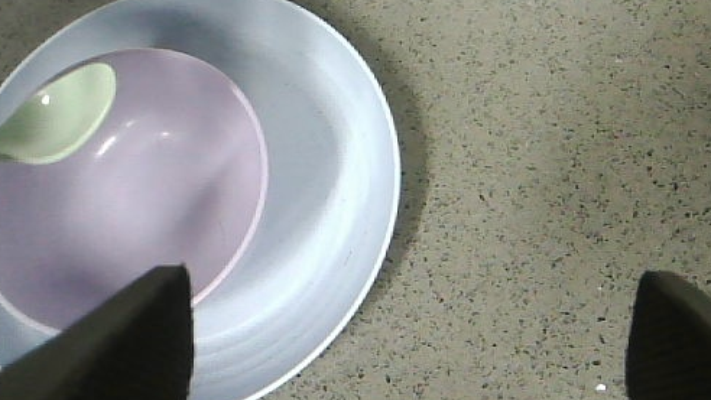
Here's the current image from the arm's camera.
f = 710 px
lateral correction for the mint-green spoon: left
the mint-green spoon along-axis offset from the fingertips (mm): 183
the bowl at pixel (162, 189) forward separation from the fingertips along the gripper's pointing direction (mm): 237
end effector lateral offset to the plate (mm; count right as positive): -54
